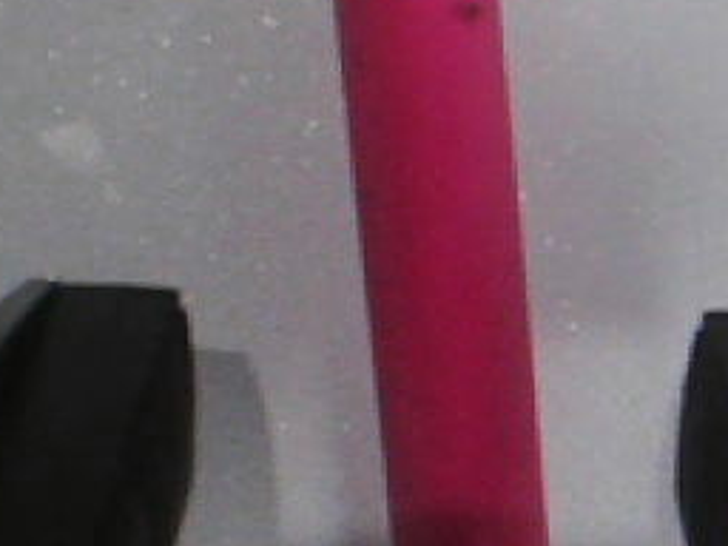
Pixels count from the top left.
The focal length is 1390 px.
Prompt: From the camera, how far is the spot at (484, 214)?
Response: 0.127 m

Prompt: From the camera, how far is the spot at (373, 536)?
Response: 0.149 m

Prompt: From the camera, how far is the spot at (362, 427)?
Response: 0.146 m

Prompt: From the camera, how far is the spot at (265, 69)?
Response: 0.137 m

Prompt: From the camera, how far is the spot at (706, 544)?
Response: 0.110 m

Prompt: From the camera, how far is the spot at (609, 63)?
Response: 0.138 m

